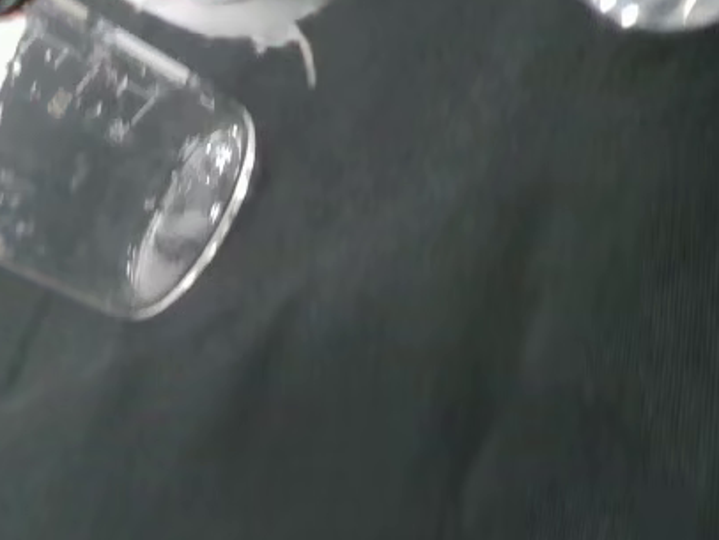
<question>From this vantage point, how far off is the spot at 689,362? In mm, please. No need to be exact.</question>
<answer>127</answer>
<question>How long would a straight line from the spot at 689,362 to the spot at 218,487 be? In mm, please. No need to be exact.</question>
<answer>107</answer>
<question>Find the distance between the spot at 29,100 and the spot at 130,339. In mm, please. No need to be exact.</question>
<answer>68</answer>
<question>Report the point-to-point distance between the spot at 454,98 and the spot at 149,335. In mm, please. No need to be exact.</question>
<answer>109</answer>
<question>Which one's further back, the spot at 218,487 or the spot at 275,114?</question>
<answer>spot at 275,114</answer>
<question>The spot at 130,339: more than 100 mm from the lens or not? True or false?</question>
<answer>True</answer>
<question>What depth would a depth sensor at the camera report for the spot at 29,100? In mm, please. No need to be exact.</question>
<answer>243</answer>
